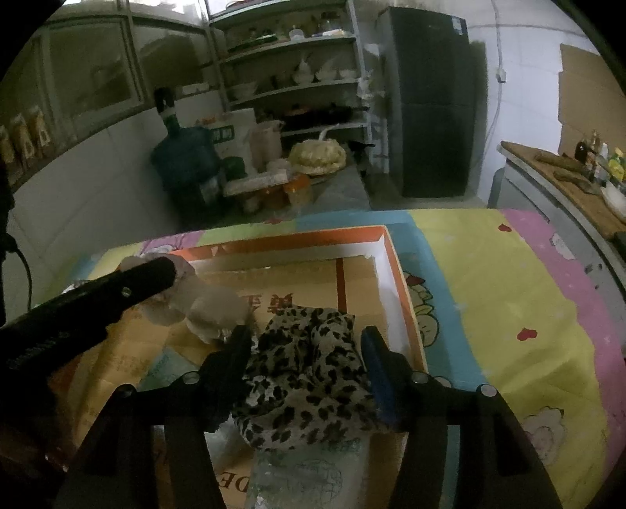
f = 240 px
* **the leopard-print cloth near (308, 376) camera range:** 4.1 inches
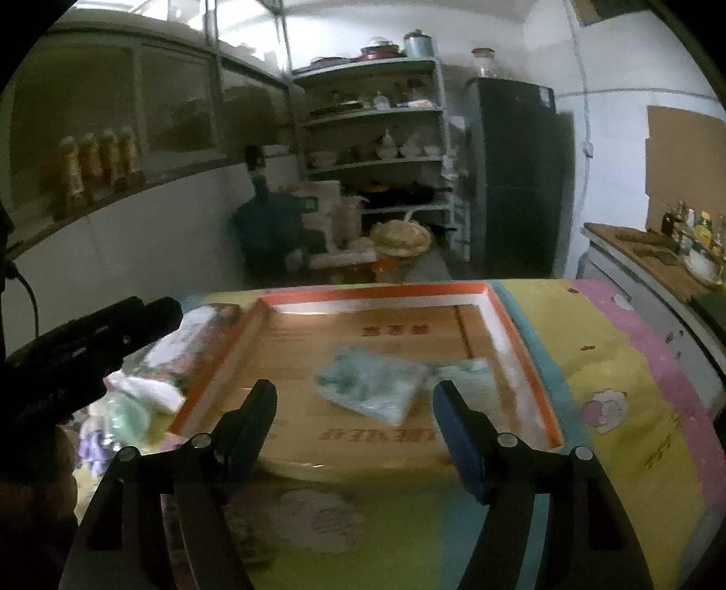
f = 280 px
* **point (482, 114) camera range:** 49.2 inches
